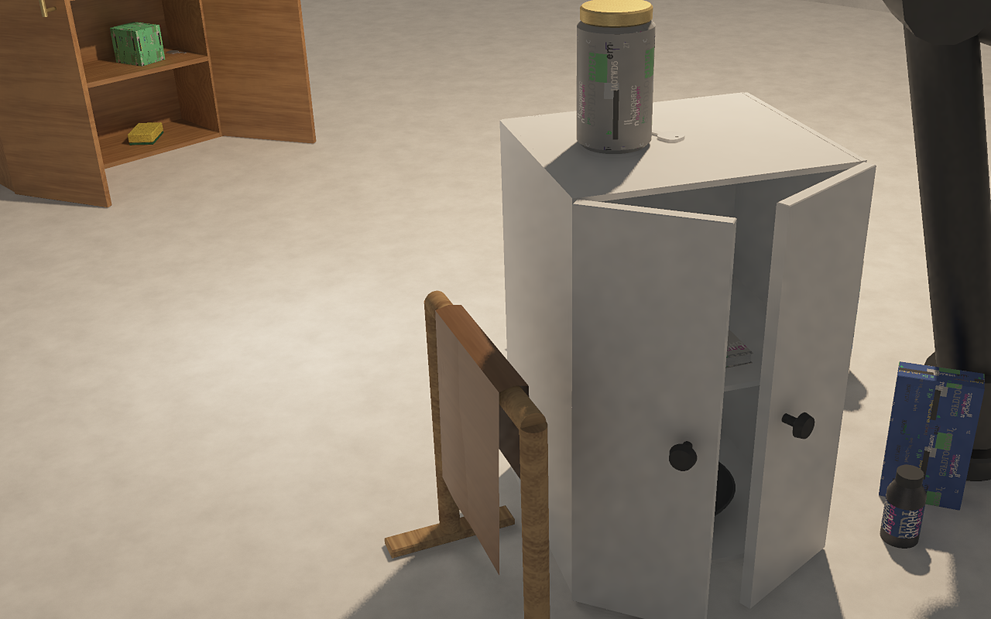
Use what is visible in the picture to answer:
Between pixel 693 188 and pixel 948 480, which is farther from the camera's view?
pixel 948 480

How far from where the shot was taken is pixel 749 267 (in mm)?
1359

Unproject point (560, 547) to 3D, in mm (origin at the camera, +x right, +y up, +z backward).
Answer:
(76, -276, -1259)

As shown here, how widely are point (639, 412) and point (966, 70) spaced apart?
53.7 centimetres

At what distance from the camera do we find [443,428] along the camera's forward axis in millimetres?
1199

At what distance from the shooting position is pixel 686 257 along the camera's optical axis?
0.986 meters

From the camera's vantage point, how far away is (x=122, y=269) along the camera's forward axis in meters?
2.080

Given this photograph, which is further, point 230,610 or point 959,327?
point 959,327

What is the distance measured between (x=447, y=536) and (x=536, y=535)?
0.336m

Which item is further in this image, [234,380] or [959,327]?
[234,380]

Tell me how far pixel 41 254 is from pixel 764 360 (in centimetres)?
160.6

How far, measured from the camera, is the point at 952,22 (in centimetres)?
115.3

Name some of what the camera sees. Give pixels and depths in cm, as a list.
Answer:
- box (934,429): 131.5 cm
- jar (615,75): 108.4 cm

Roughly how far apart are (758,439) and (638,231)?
274 millimetres

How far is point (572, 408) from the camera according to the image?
3.641ft

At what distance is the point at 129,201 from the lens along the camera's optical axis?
2.404 meters

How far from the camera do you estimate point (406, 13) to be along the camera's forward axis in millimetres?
4071

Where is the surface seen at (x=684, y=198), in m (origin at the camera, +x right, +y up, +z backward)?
(0.235, 0.139, -1.352)
